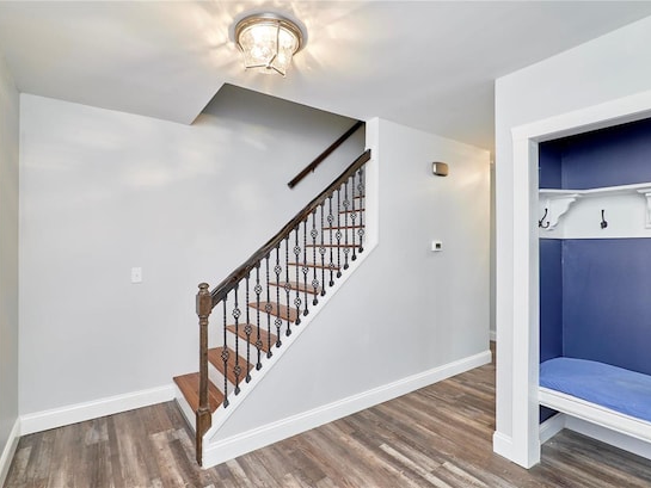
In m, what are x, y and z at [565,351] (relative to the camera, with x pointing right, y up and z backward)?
(1.80, -0.81, -2.77)

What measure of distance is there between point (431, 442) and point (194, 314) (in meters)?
2.08

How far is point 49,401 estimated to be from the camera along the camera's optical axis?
8.14ft

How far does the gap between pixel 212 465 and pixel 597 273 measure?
289 cm

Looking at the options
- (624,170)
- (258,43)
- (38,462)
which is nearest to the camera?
(258,43)

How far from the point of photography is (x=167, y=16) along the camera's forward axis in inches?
63.4

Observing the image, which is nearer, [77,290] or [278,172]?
[77,290]

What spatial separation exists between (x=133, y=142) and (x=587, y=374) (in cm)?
362

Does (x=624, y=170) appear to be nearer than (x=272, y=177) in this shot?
Yes

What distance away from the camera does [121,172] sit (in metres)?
2.74

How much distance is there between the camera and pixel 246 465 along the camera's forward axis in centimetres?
214

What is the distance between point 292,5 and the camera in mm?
1576

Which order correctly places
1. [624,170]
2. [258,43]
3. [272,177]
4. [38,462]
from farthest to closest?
[272,177] > [624,170] > [38,462] > [258,43]

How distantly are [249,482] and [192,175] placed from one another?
2.29 meters

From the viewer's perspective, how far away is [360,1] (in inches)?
61.6

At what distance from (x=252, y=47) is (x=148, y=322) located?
7.32 feet

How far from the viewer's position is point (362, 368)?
2.92 m

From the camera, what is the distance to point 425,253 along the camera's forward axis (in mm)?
3376

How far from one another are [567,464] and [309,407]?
1.63 metres

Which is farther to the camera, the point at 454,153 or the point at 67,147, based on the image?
the point at 454,153

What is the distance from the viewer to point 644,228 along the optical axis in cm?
242

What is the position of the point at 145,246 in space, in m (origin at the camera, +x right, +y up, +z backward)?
(-1.46, -0.02, -2.83)

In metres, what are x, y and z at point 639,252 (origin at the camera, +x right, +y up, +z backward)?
(2.08, -0.06, -2.46)
